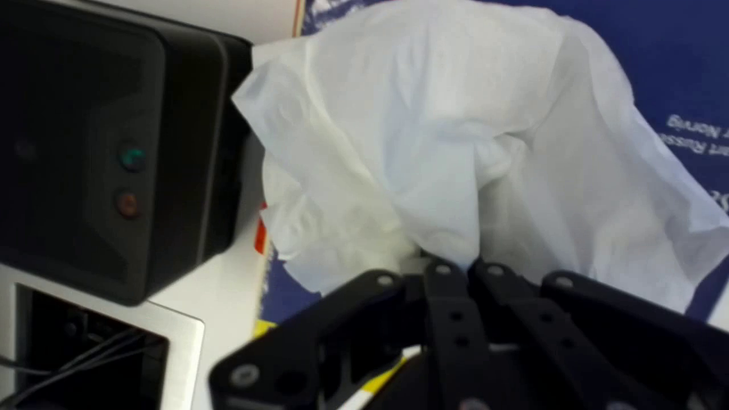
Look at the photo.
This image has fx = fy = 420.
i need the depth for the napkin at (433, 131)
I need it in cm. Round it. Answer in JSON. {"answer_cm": 13}
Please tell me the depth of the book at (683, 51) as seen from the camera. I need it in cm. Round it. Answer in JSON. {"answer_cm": 14}
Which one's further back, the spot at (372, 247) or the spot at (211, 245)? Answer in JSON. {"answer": "spot at (211, 245)"}
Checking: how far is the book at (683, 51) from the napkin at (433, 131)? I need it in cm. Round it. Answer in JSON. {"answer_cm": 9}
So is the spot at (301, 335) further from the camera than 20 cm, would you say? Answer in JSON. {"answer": false}
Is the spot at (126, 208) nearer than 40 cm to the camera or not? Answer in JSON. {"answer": true}
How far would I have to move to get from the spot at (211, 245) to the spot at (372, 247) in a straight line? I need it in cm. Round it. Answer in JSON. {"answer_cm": 11}
